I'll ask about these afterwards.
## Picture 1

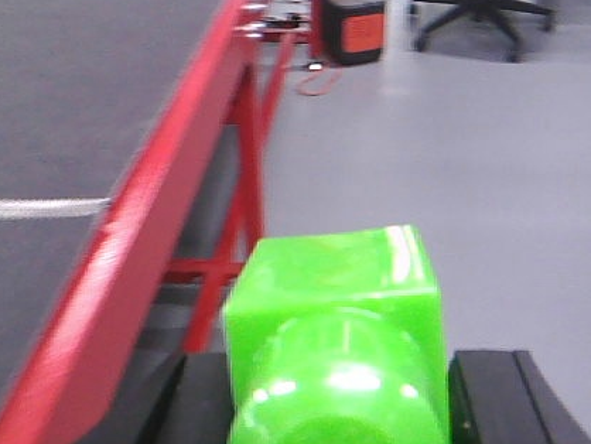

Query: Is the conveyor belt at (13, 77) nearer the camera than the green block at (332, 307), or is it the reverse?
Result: the green block
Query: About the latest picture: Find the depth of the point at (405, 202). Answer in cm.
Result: ~203.4 cm
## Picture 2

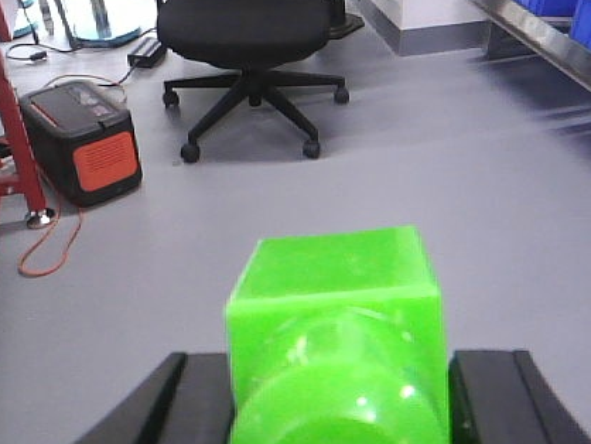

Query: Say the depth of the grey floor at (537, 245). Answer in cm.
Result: ~182.3 cm
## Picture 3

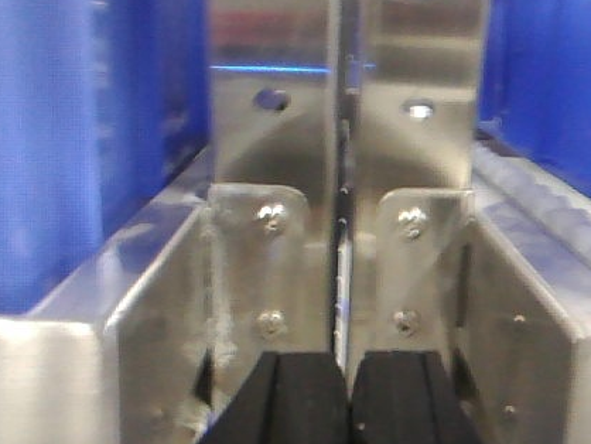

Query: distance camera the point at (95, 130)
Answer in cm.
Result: ~23.8 cm
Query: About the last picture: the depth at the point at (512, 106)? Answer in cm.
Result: ~57.3 cm
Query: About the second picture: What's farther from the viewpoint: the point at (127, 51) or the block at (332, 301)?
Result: the point at (127, 51)
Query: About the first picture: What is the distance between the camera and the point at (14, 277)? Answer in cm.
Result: ~60.2 cm
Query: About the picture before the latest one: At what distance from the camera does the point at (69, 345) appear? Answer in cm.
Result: ~159.9 cm
